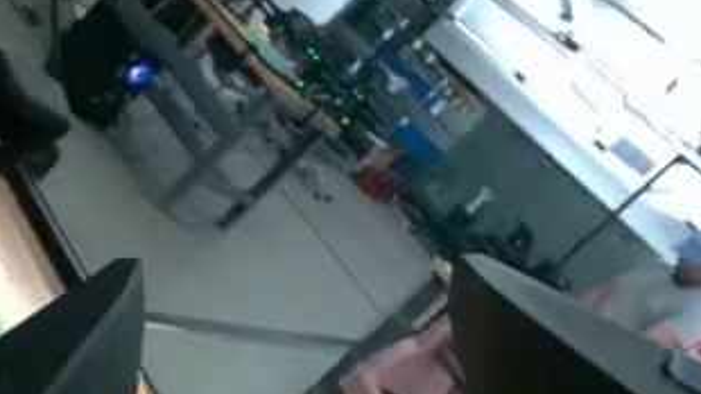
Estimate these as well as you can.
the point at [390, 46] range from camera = 5.01 m
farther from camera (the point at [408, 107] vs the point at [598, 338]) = The point at [408, 107]
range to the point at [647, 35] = 4.66 m
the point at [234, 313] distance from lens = 3.25 m
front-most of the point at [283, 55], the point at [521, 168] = The point at [283, 55]
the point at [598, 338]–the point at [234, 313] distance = 3.25 m
